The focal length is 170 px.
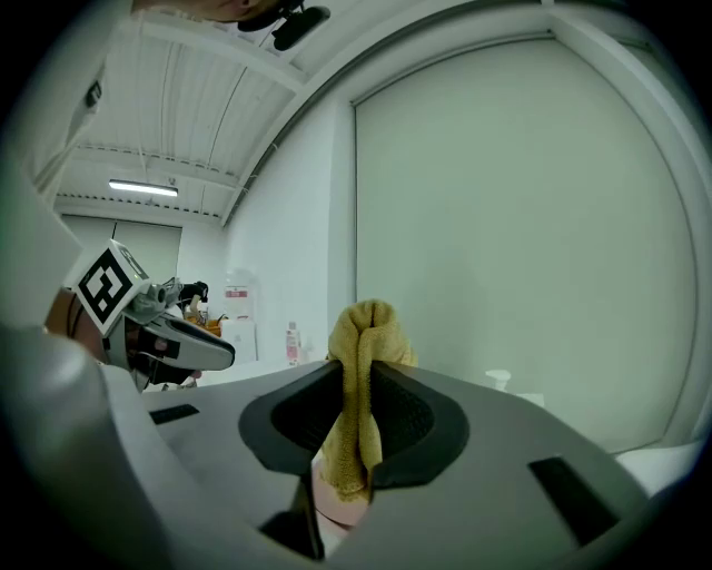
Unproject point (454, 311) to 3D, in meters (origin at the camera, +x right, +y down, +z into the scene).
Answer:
(0.347, 0.099, 0.543)

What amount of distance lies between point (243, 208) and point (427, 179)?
2.825m

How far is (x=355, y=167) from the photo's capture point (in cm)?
90.7

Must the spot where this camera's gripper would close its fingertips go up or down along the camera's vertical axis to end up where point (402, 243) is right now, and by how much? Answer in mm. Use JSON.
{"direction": "up", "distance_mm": 223}

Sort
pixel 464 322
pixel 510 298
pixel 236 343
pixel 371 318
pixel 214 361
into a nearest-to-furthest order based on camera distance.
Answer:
pixel 371 318 < pixel 214 361 < pixel 510 298 < pixel 464 322 < pixel 236 343

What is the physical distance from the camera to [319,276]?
2.598 ft

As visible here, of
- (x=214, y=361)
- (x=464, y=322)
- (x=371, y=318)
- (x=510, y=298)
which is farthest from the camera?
(x=464, y=322)

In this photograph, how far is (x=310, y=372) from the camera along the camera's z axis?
0.283 feet

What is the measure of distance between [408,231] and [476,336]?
18.93 inches

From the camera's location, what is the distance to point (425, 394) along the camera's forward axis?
0.064 meters

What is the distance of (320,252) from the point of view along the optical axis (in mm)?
796

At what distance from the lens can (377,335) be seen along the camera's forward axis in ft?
0.347

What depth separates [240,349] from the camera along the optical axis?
4.437 feet

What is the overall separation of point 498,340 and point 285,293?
110.9 cm

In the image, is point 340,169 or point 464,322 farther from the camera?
point 340,169

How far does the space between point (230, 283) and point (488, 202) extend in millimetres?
1901

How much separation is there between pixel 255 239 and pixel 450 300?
1821 mm

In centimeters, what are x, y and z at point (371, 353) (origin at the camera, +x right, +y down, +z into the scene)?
(1.0, 4.5, 10.4)

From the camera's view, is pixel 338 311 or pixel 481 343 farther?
pixel 338 311

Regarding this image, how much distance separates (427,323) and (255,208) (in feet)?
7.016

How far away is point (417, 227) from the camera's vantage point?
2.125 feet

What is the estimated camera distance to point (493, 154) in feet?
1.441

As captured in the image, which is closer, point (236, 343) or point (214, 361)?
point (214, 361)

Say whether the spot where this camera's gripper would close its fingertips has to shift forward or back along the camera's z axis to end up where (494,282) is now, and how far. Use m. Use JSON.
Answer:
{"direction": "forward", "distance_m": 0.356}

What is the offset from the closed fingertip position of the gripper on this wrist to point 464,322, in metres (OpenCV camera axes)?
(0.382, 0.082, 0.412)

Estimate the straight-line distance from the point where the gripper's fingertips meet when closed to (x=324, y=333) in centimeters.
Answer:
68.5

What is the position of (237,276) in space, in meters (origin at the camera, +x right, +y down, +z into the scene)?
(-1.122, -0.063, 1.405)
